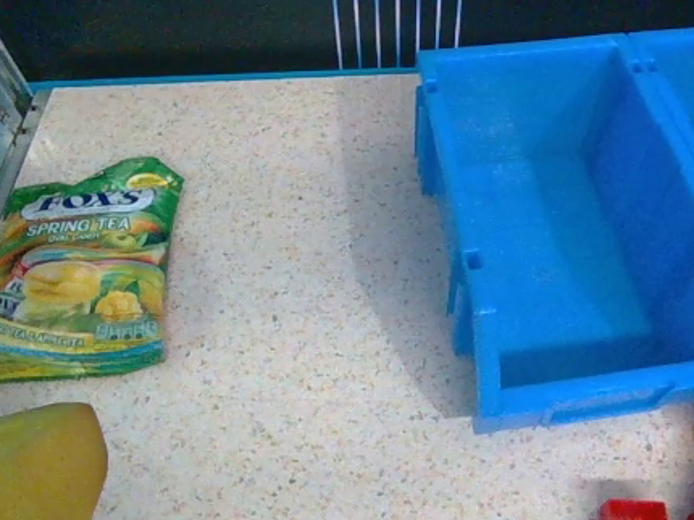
If a perception system reported the green packet at (68, 306)'s side relative to the gripper in the camera view without error, which side would it report, right or left?
Answer: left
Would nudging the green packet at (68, 306) a little to the left in the camera's view make the gap between the green packet at (68, 306) and the gripper larger or smaller?
Answer: larger
